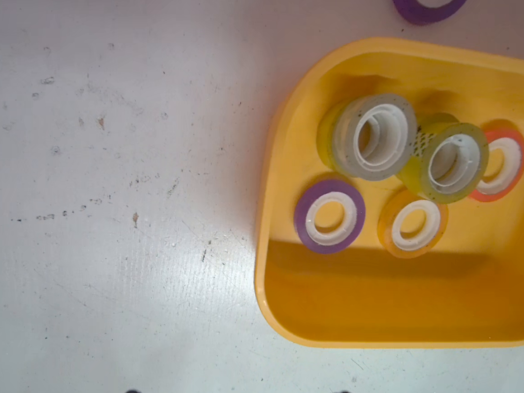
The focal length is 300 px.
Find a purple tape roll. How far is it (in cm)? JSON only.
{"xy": [331, 190], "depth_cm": 21.3}
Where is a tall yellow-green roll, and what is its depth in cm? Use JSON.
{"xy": [443, 171], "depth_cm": 20.8}
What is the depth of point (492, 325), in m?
0.233
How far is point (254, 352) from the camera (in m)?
0.275
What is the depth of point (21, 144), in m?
0.193
